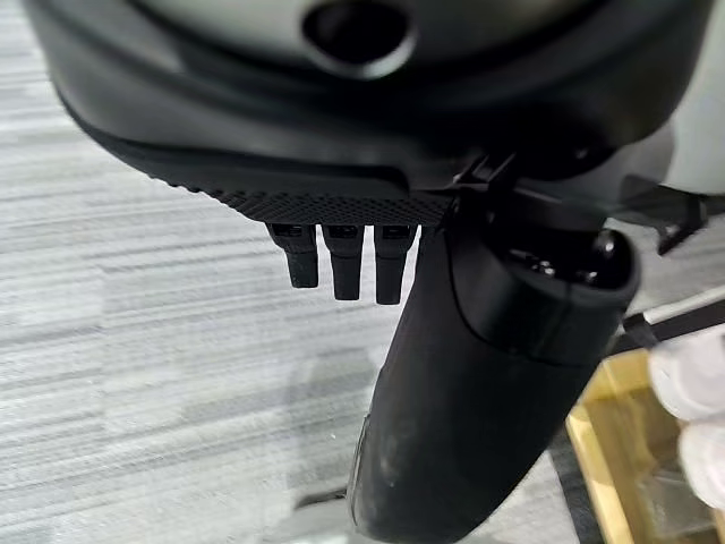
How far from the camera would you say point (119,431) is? about 52.0cm
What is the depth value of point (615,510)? about 47.1cm
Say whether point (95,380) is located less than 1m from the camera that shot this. yep
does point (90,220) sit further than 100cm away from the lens nope
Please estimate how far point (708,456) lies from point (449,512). about 40.0cm
